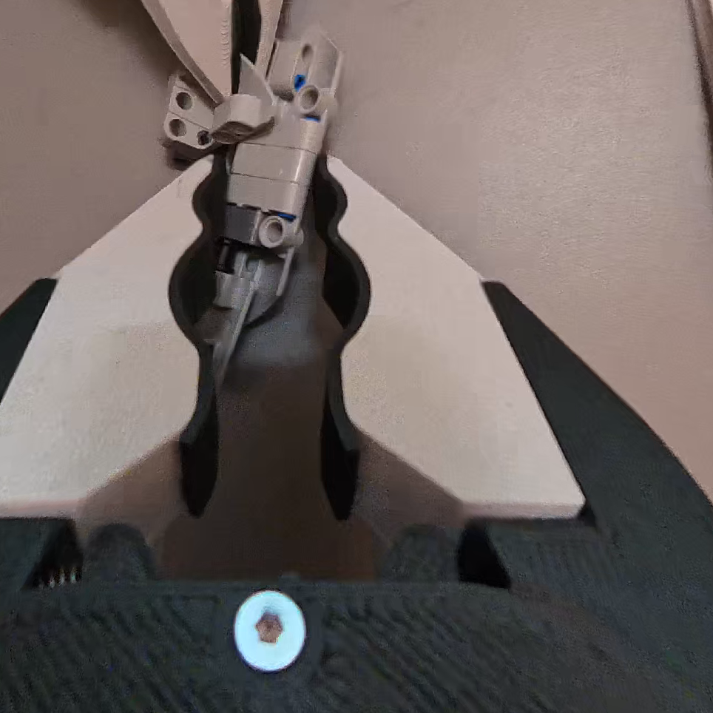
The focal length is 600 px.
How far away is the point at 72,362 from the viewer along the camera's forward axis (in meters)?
0.077

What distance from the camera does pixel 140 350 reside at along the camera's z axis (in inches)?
3.14

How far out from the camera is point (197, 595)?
2.24 inches

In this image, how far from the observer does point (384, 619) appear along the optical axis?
0.190 feet

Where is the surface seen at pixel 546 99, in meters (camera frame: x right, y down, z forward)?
(0.047, -0.065, 0.147)

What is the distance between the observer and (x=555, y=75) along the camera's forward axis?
0.146 m

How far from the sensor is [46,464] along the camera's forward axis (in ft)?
0.220

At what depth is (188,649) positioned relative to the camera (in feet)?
0.177

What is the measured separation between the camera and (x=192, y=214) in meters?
0.102

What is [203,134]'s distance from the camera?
5.70 inches

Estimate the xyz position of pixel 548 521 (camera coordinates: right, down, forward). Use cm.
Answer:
(1.9, 1.6, 7.2)
